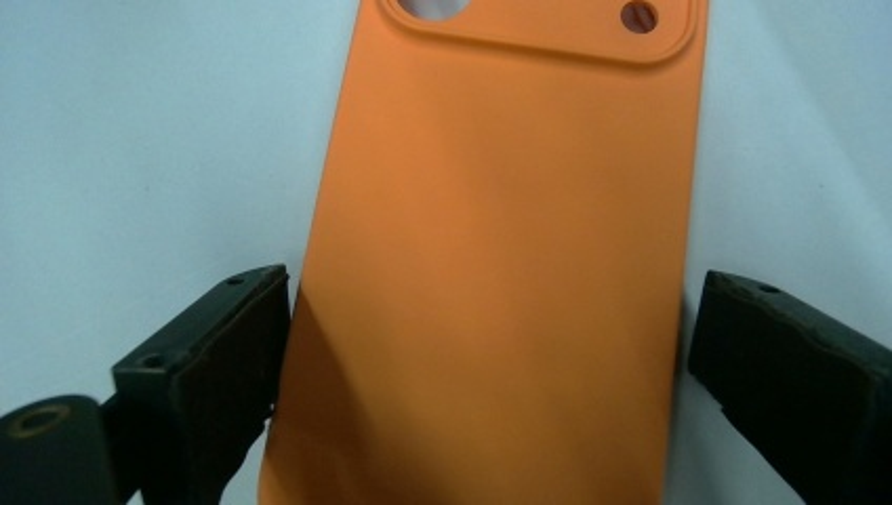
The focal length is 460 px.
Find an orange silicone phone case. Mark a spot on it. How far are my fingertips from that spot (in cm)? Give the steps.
Where the fingertips would meet: pixel (481, 279), depth ~ 11.2 cm
Orange silicone phone case: pixel (478, 371), depth ~ 8.6 cm
Ahead = object depth - fingertip depth = 8.6 - 11.2 = -2.6 cm
Right of the fingertips ~ -0.3 cm
Down from the fingertips ~ 1.6 cm
Total distance = sqrt(ahead**2 + right**2 + down**2) = sqrt((-2.6)**2 + (-0.3)**2 + 1.6**2) = 3.1 cm
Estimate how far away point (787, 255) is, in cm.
10.0
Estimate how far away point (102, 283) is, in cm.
10.4
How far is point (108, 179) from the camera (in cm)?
10.8
